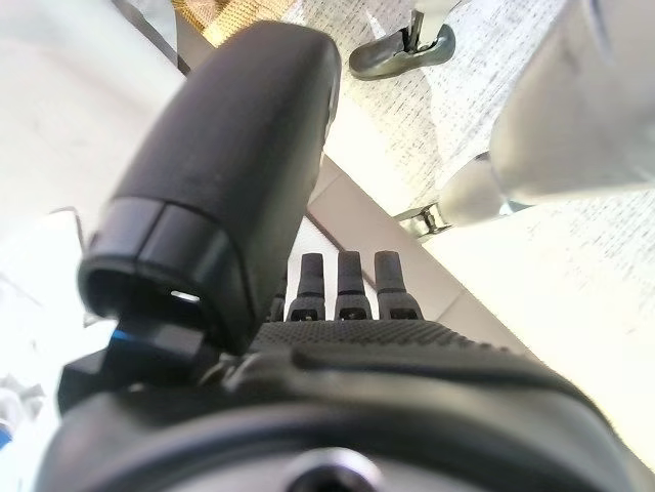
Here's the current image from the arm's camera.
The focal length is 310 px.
the spot at pixel (615, 284) distance from viewpoint:
55.7 cm
camera depth of the spot at pixel (631, 228):
54.7 cm
distance from camera to the spot at pixel (415, 117):
61.6 cm
distance from camera to the spot at pixel (586, 252):
56.6 cm
camera depth of the spot at pixel (619, 320):
55.9 cm
depth of the spot at pixel (431, 82):
60.8 cm
point-to-point distance the spot at pixel (619, 320)–the spot at pixel (615, 284):
6.7 cm
real distance the spot at pixel (415, 117) to the spot at pixel (586, 252):
40.5 cm
